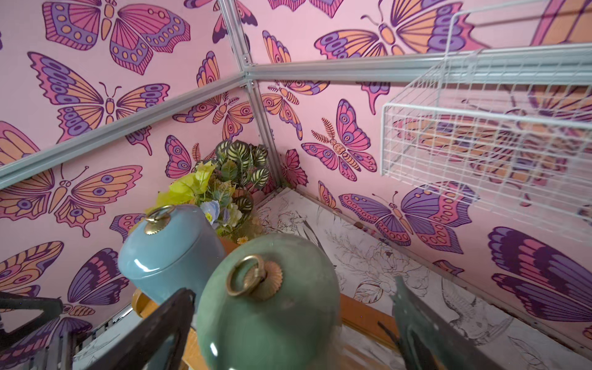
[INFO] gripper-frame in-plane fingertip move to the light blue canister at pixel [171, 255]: 96mm left, then 35mm down
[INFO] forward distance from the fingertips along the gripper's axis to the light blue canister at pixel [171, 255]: 60mm
